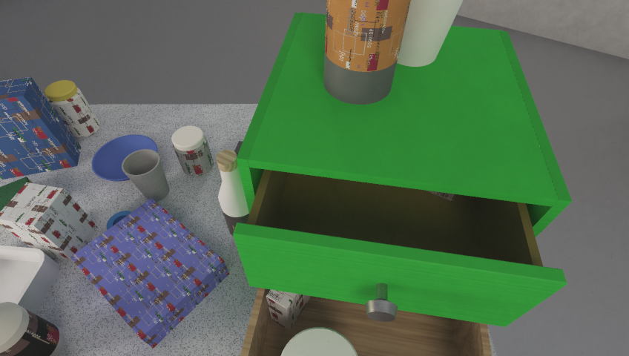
[request] Is it the point at (11, 309) or the bowl at pixel (116, 154) that's farther from the camera? Format: JSON
[reply] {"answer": "bowl at pixel (116, 154)"}
[request] Find the depth of the jar at pixel (192, 150). (in cm) Format: JSON
[reply] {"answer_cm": 72.5}
[request] the camera and the cup at pixel (149, 180) less than 170 cm apart? Format: JSON
[reply] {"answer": true}
[request] Relative to the camera, is the point at (543, 296) farther off than the box at pixel (48, 220)? Format: JSON
[reply] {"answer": false}
[request] Which is closest to the camera between the point at (206, 234) and the point at (526, 324)? Format: JSON
[reply] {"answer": "point at (206, 234)"}
[request] nearer the camera? the point at (511, 112) or the point at (208, 27)
Format: JSON
[reply] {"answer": "point at (511, 112)"}
[request] Give me the range from the camera to the point at (157, 303). (in cm) Format: JSON
[reply] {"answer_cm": 55.0}
